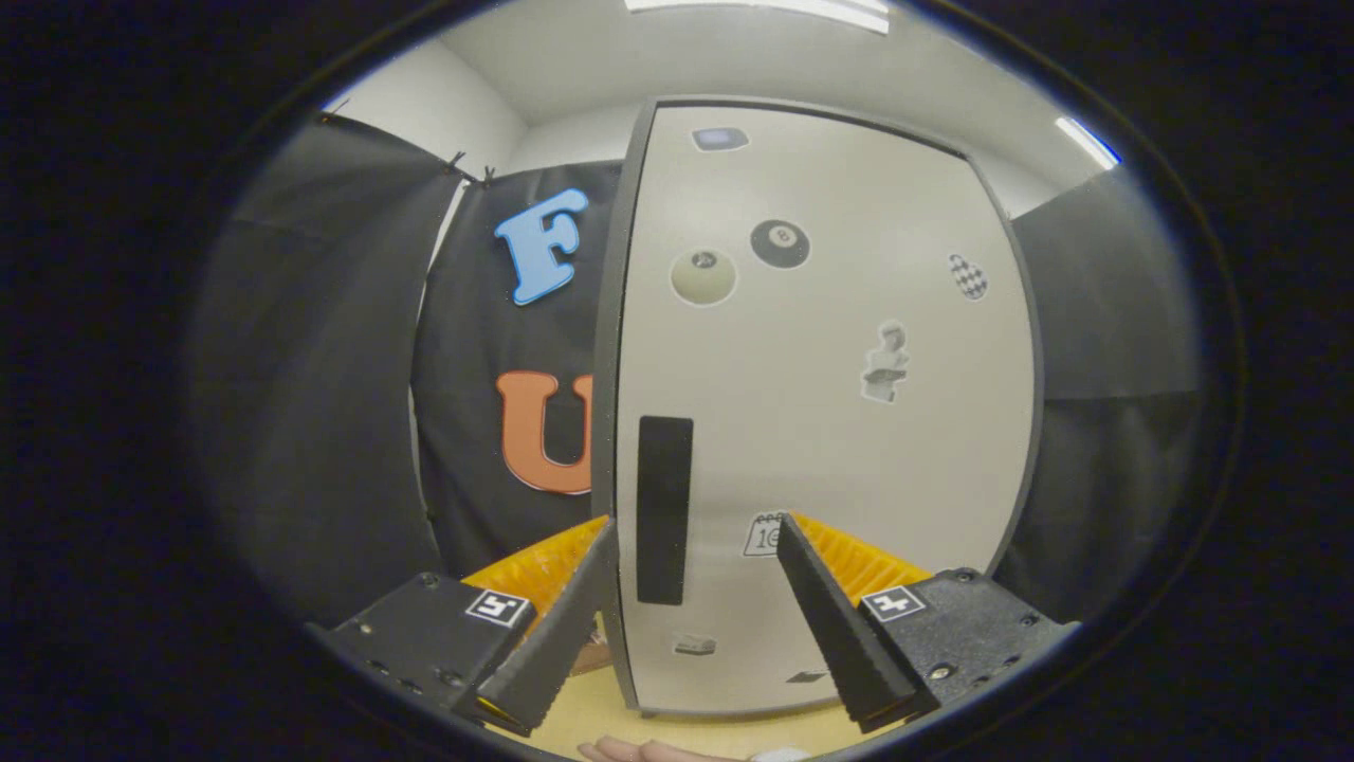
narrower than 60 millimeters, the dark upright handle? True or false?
true
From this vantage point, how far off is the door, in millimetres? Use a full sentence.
The scene depth at the door is 207 millimeters.
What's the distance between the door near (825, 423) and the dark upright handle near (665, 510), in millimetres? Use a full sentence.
The real-world distance between the door and the dark upright handle is approximately 119 millimeters.
